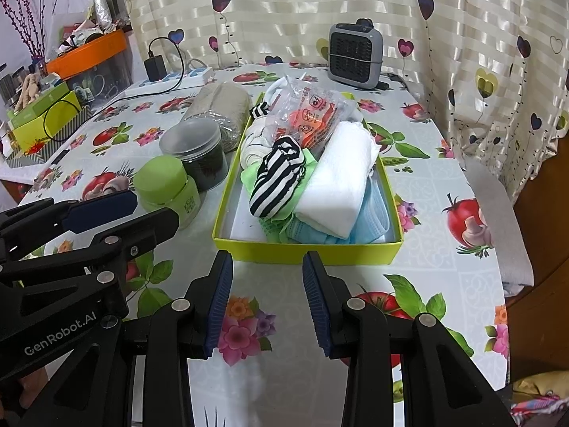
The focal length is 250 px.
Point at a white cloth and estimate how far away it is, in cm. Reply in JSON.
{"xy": [329, 203], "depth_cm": 18.5}
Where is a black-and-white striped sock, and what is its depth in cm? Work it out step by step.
Position in the image: (281, 171)
Endpoints: (256, 216), (297, 142)
Span in the image = sqrt((297 - 256)**2 + (216 - 142)**2) = 85 px
Physical span ~ 7.0 cm
Depth = focal length * physical span / span in the image = 250 * 7.0 / 85 = 20.6 cm
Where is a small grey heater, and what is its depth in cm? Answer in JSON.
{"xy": [356, 47], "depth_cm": 38.3}
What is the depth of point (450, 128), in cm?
45.2
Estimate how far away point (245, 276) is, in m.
0.196
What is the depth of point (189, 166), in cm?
23.7
